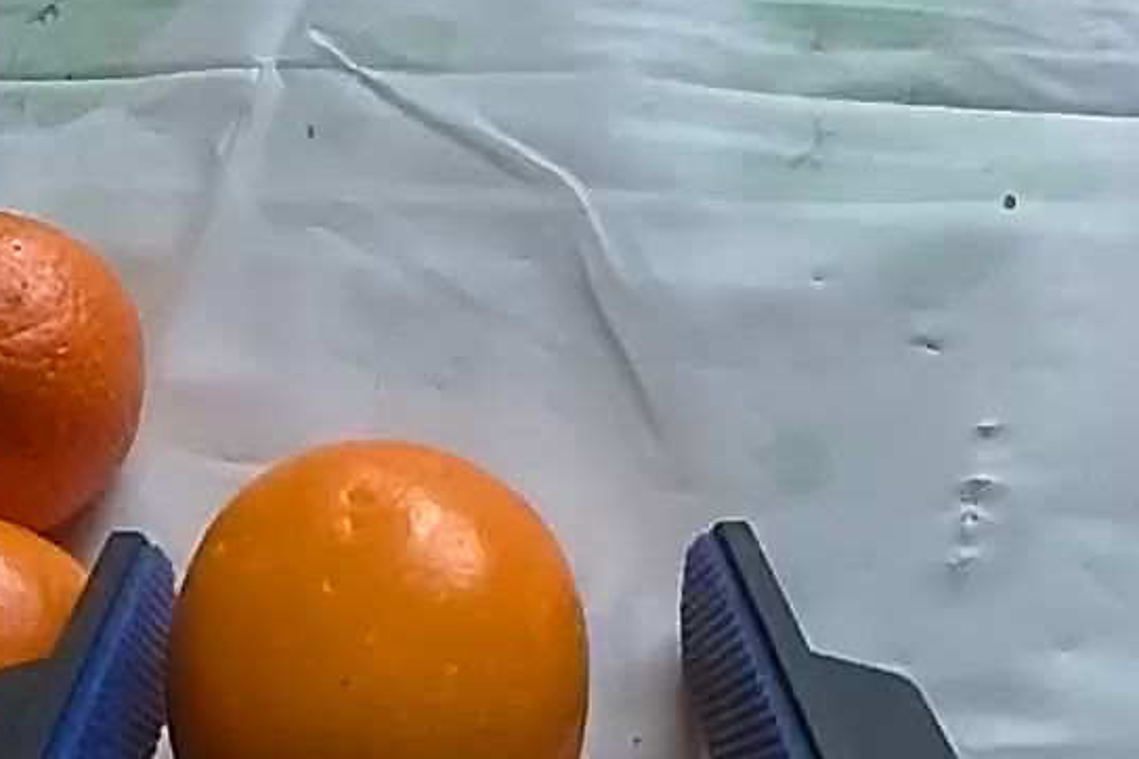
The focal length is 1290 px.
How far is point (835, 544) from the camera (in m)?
0.13
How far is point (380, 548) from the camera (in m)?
0.10
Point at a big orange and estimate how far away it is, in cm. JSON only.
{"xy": [376, 621], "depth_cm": 9.8}
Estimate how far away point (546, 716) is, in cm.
10.0
